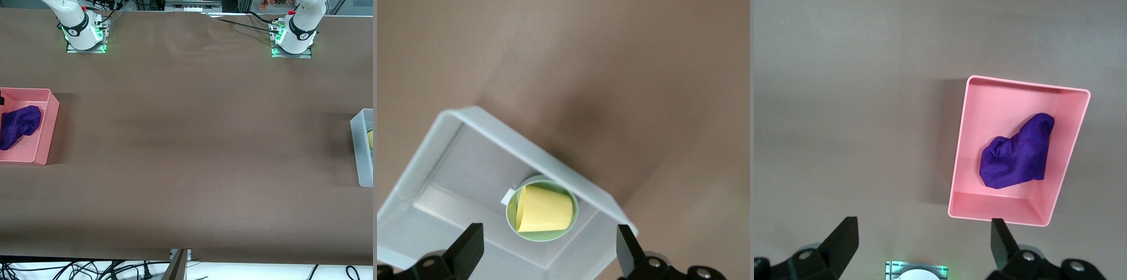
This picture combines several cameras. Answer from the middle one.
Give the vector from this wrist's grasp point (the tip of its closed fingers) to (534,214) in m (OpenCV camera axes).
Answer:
(-0.036, 0.047, 0.175)

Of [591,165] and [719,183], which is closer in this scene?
[591,165]

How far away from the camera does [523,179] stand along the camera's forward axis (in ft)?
1.323

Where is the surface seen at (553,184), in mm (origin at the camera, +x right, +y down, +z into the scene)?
(-20, 69, 372)

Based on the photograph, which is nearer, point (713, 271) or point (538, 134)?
point (713, 271)

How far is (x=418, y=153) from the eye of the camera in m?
0.269

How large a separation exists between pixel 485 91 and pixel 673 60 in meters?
0.302

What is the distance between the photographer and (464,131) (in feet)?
1.200

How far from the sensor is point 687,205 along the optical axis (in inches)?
17.99

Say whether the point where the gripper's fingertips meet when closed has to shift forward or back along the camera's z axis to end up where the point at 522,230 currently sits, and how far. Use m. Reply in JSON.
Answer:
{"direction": "forward", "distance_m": 0.184}

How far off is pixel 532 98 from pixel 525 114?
0.089ft

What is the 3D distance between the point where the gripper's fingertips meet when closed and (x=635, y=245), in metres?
0.065

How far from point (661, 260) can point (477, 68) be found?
33.6 cm

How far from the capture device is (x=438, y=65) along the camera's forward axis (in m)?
0.330

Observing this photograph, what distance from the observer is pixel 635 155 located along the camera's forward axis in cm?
40.9

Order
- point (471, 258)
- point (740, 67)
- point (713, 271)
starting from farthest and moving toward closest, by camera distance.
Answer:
point (740, 67), point (471, 258), point (713, 271)

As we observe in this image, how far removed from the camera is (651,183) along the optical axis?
0.432m

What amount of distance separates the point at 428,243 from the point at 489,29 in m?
0.355

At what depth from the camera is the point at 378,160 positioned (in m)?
0.369

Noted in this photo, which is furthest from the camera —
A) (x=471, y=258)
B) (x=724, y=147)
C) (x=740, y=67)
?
(x=724, y=147)

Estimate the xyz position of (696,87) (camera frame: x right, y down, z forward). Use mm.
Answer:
(220, -92, 378)

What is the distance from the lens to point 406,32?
314 millimetres

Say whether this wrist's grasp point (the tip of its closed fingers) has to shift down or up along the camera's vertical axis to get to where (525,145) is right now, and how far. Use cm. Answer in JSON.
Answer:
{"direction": "up", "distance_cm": 5.8}

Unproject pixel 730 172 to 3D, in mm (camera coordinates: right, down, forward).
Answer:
(327, 59, 441)

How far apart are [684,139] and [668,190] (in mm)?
106

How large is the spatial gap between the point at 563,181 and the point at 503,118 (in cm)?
14.6

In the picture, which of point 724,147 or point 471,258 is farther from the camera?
point 724,147
